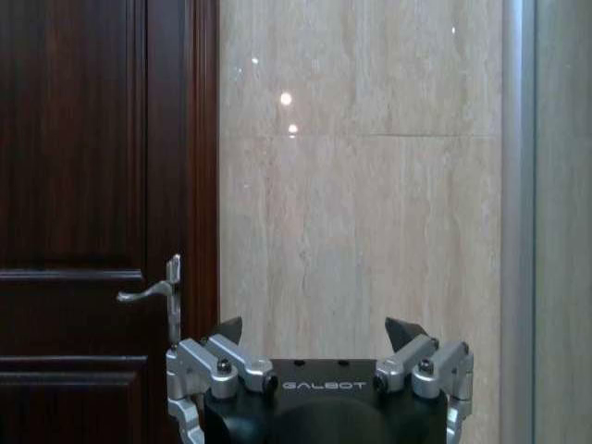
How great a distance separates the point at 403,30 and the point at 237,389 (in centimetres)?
56.0

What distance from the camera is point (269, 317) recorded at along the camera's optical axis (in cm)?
53.4

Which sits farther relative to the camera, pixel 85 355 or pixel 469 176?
pixel 85 355

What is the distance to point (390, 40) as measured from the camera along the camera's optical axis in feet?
1.742

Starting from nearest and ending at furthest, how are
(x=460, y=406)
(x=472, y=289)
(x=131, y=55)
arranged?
(x=460, y=406)
(x=472, y=289)
(x=131, y=55)

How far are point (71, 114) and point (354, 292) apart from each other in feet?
2.155

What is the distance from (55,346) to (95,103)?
0.403 metres

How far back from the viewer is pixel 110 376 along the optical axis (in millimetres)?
635

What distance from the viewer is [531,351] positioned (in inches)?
19.13

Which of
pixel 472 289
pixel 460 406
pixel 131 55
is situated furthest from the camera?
pixel 131 55

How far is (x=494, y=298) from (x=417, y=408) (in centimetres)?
51.2

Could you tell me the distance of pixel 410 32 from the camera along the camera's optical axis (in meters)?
0.531

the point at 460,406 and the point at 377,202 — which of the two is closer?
the point at 460,406

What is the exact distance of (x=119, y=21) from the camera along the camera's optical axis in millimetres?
632

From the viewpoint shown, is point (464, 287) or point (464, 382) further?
point (464, 287)

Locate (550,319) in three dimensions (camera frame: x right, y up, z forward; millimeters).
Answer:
(422, -113, 488)

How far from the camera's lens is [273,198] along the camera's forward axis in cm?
53.4

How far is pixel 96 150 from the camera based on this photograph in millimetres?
635

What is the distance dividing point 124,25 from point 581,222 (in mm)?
932

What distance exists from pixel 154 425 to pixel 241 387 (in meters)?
0.640

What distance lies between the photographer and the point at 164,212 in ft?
2.076

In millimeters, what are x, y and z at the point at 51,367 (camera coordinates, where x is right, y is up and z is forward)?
(-530, -224, 636)

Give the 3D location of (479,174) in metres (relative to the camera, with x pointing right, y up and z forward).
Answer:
(0.327, 0.073, 0.529)
